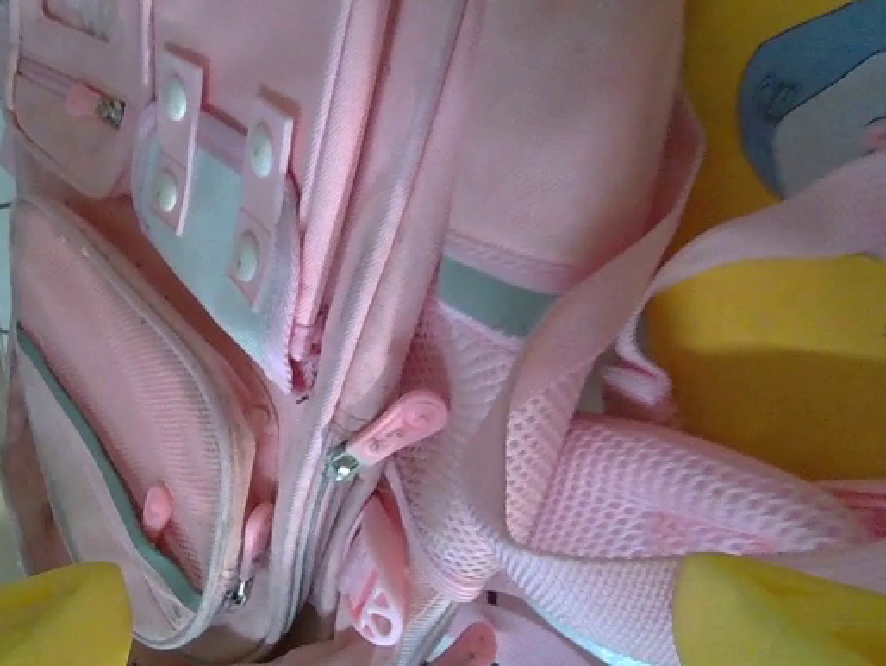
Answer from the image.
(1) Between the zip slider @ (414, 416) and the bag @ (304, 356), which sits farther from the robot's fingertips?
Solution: bag
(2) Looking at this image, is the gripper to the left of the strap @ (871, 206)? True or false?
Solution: true
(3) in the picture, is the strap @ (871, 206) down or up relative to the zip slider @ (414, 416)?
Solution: up
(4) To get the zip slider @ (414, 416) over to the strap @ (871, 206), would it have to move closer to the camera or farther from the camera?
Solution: closer
